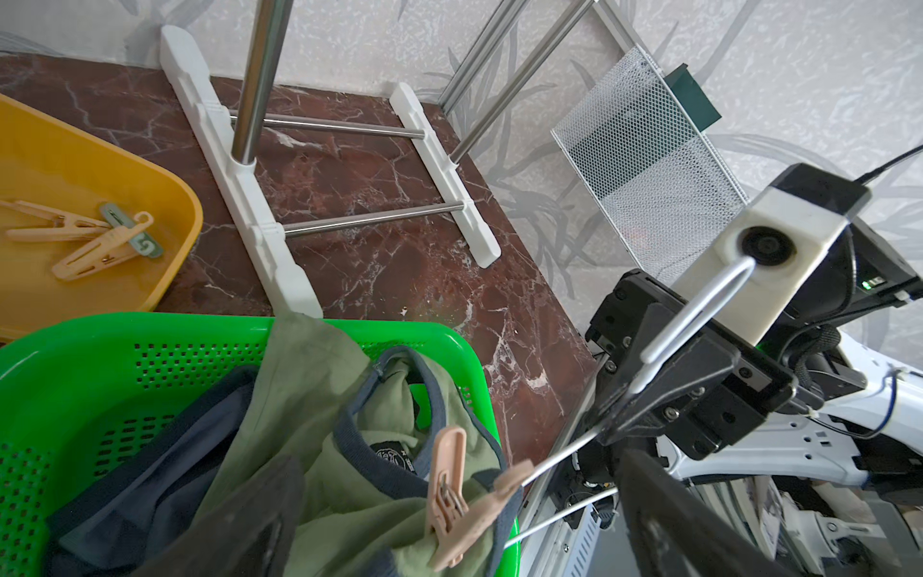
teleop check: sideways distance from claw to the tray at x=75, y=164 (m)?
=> 0.339 left
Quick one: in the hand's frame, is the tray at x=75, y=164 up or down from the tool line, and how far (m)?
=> 0.050 up
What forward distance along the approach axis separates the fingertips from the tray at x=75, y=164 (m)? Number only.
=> 0.238
